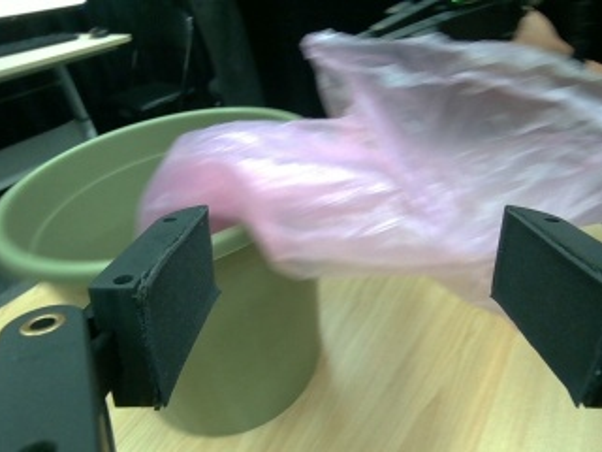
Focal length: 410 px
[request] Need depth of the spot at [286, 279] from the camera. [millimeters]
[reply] About 271 mm from the camera.
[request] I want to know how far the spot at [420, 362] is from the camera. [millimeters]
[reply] Its depth is about 353 mm.
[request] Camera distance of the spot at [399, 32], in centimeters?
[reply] Somewhere near 29.2 cm.
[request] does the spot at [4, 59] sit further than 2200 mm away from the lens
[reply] no
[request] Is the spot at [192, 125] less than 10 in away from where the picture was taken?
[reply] no
